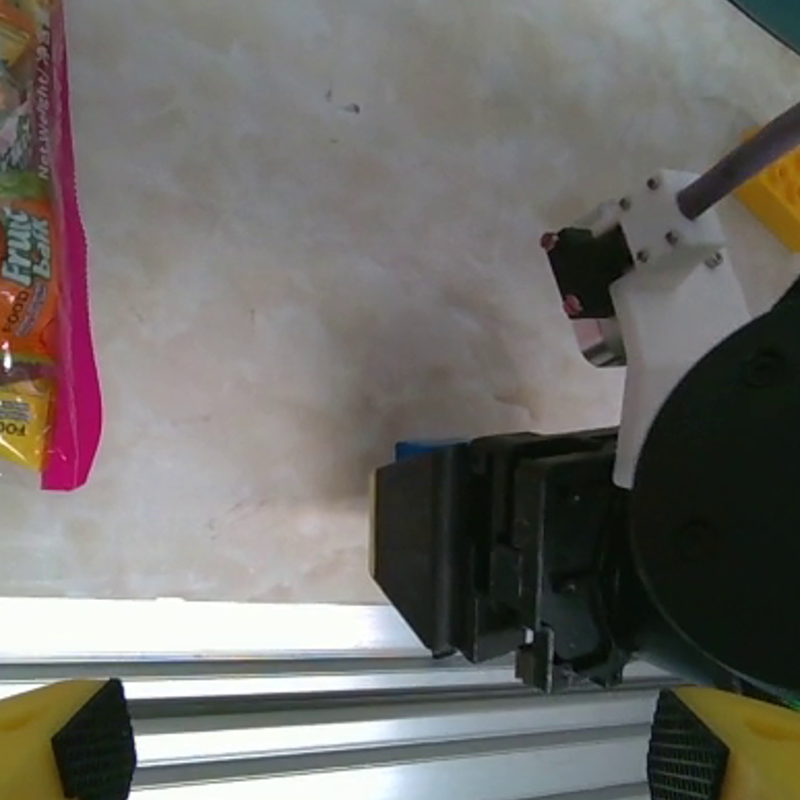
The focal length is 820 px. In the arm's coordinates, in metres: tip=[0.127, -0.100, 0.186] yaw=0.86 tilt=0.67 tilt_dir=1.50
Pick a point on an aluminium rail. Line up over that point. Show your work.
Aluminium rail: at (257, 648)
Where the gripper would land: (73, 501)
Offset right in the picture: about 0.060 m
Offset up in the picture: about -0.056 m
Picture right, in the arm's axes = (cos(yaw), sin(yaw)) = (cos(0.86), sin(0.86)) = (0.652, 0.758)
Picture up, in the arm's axes = (-sin(yaw), cos(yaw)) = (-0.758, 0.652)
Move = offset right * picture right + offset up * picture up = 0.060 * (0.652, 0.758) + (-0.056) * (-0.758, 0.652) = (0.082, 0.009) m
Goal = tip + move = (0.127, -0.100) + (0.082, 0.009) = (0.209, -0.091) m
Distance to move = sqrt(0.082^2 + 0.009^2) = 0.082 m
Lined up before moving (within 0.02 m)? 0.082 >= 0.02, so no
